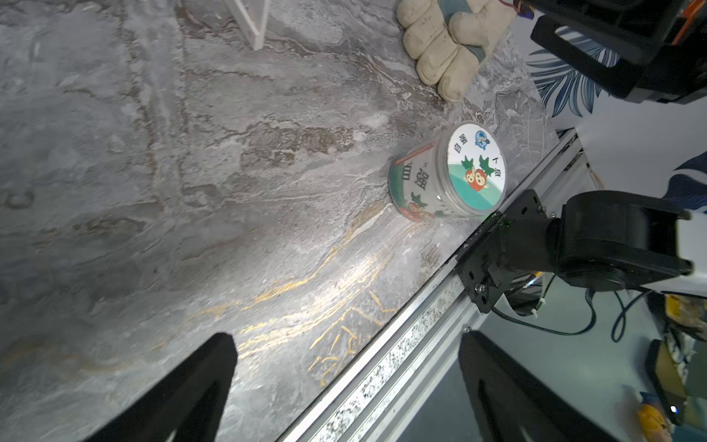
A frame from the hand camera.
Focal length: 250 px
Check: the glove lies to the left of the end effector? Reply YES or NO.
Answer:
NO
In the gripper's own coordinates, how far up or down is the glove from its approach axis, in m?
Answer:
0.139 metres up
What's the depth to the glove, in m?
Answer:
around 0.339 metres
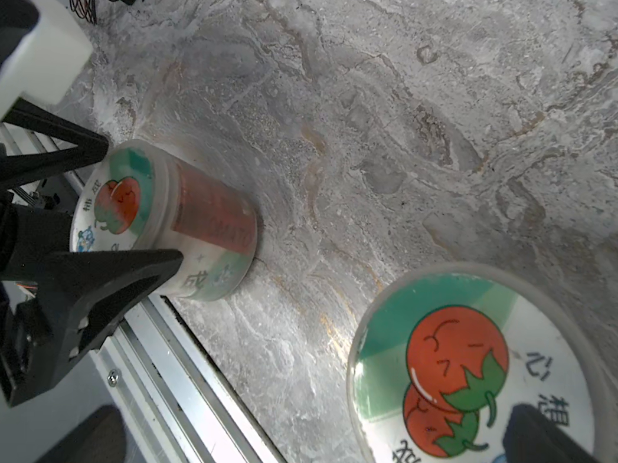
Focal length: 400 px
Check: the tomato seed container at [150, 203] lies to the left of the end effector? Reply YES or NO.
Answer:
YES
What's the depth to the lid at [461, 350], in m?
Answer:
around 0.134 metres
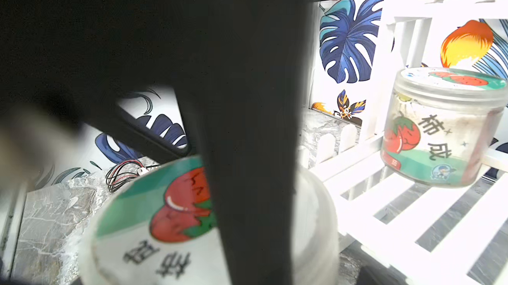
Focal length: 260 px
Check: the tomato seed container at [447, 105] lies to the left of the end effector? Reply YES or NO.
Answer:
NO
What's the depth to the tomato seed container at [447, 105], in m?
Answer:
around 0.216 metres
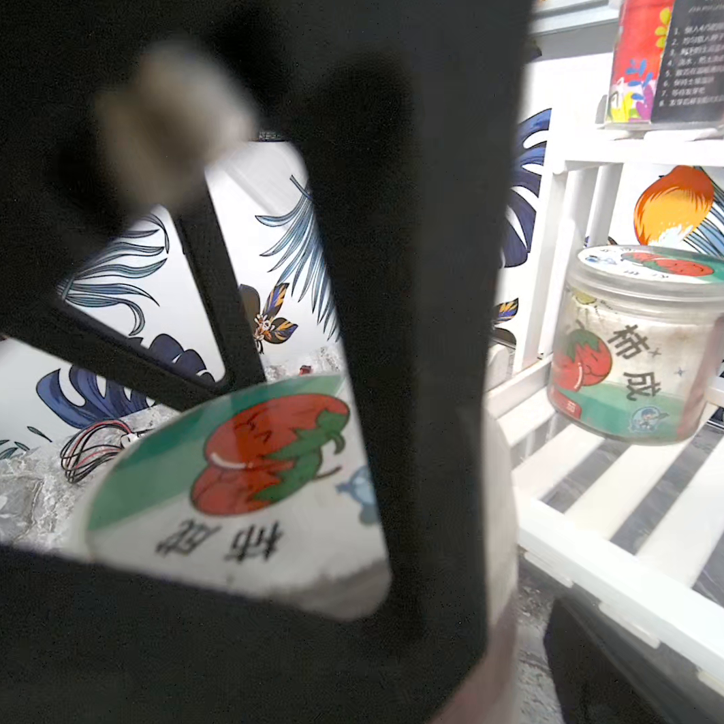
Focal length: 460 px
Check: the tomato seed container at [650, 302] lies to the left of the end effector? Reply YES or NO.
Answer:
NO
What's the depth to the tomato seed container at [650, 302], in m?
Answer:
around 0.229 metres
